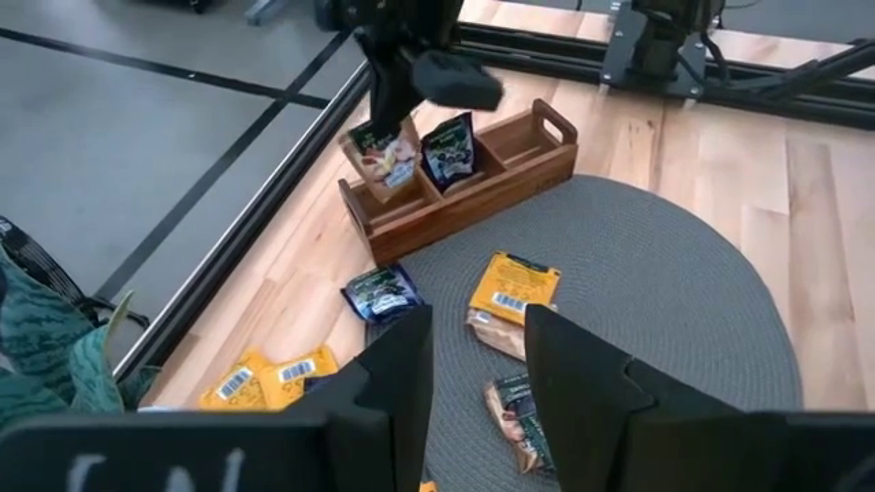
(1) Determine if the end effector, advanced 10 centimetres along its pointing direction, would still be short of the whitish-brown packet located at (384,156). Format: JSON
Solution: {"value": true}
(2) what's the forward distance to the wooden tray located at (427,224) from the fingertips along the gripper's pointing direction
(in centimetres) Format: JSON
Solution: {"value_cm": 32.4}
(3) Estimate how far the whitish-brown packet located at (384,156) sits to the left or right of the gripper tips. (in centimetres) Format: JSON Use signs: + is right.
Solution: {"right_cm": -6.0}
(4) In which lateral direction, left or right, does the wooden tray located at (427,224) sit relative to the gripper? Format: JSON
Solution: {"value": "left"}
